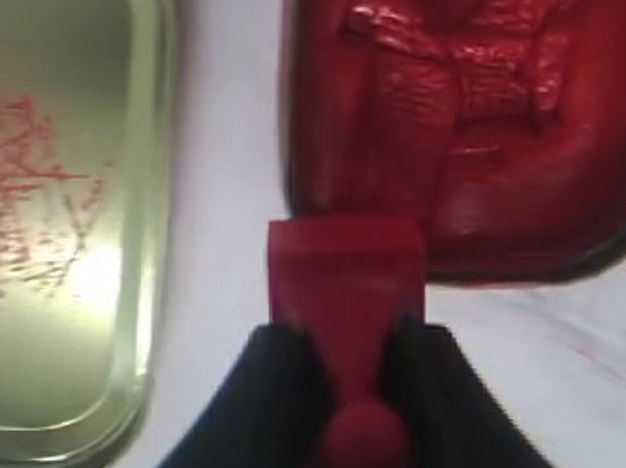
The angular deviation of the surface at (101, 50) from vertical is 89 deg.
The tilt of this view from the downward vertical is 21 deg.
